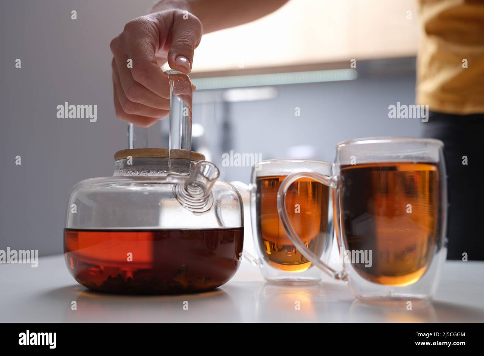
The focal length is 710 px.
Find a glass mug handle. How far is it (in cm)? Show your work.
Position in the image: (290, 228)
Endpoints: (292, 174), (330, 276)
Apparent size = √((330 − 292)² + (276 − 174)²) = 109 px
Physical size ≈ 8.1 cm
Distance = focal length × physical size ÷ apparent size = 710 × 8.1 ÷ 109 = 52.8 cm
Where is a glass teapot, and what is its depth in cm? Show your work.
Position in the image: (156, 217)
Endpoints: (104, 291), (191, 91)
Apparent size = √((191 − 104)² + (291 − 91)²) = 218 px
Physical size ≈ 16.2 cm
Distance = focal length × physical size ÷ apparent size = 710 × 16.2 ÷ 218 = 52.8 cm
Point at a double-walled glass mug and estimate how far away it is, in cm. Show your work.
Position in the image: (383, 216)
Endpoints: (376, 139), (390, 299)
Apparent size = √((390 − 376)² + (299 − 139)²) = 161 px
Physical size ≈ 11.1 cm
Distance = focal length × physical size ÷ apparent size = 710 × 11.1 ÷ 161 = 49.0 cm
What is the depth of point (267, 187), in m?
0.613
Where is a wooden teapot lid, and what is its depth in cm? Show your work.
Position in the image: (156, 154)
Endpoints: (115, 153), (204, 156)
Apparent size = √((204 − 115)² + (156 − 153)²) = 89 px
Physical size ≈ 7.0 cm
Distance = focal length × physical size ÷ apparent size = 710 × 7.0 ÷ 89 = 55.8 cm
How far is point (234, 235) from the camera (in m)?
0.557
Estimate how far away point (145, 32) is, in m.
0.646
